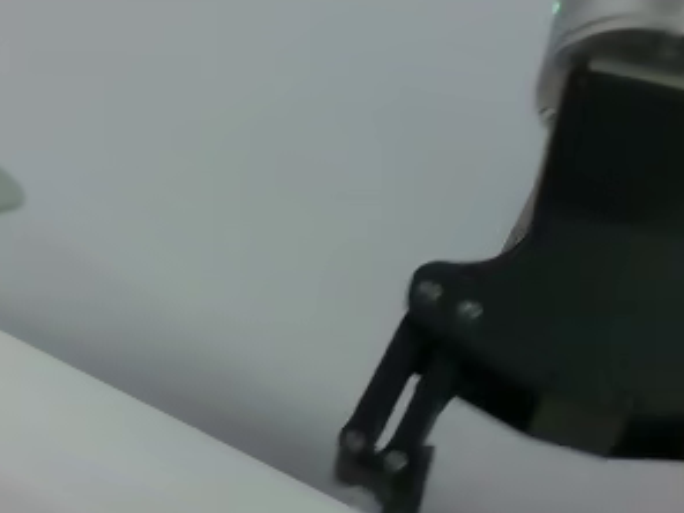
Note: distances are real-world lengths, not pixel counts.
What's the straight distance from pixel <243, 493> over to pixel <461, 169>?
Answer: The direct distance between pixel <243, 493> and pixel <461, 169> works out to 24.9 cm.
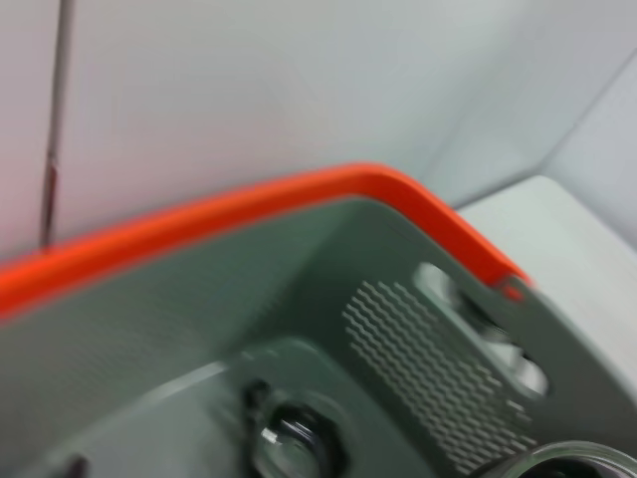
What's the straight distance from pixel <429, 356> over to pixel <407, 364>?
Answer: The direct distance between pixel <429, 356> and pixel <407, 364> works out to 2.4 cm.
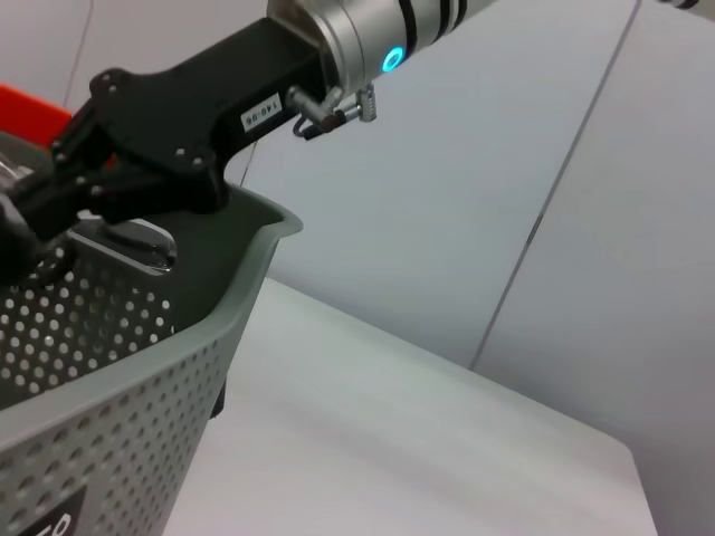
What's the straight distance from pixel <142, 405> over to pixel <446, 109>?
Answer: The direct distance between pixel <142, 405> and pixel <446, 109> works out to 71.3 cm.
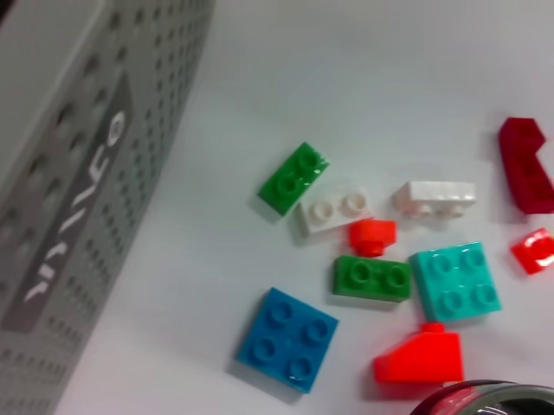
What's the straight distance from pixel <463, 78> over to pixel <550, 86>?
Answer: The direct distance between pixel <463, 78> and pixel <550, 86> works out to 5.0 cm.
